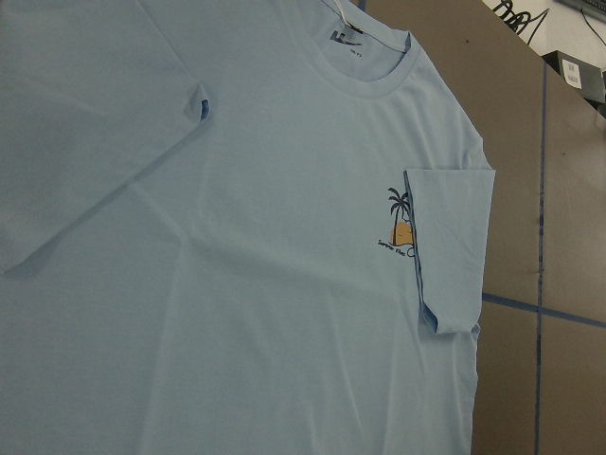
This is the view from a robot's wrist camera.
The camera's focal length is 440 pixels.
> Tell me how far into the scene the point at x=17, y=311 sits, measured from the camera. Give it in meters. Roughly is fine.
About 0.25 meters
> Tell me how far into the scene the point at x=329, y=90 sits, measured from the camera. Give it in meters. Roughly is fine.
About 0.41 meters
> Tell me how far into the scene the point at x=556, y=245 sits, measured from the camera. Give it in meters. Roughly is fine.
About 0.68 meters
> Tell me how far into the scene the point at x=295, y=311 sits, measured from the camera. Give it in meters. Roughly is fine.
About 0.37 meters
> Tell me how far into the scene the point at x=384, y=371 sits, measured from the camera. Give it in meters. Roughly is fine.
About 0.43 meters
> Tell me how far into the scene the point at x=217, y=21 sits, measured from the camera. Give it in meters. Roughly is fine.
About 0.35 meters
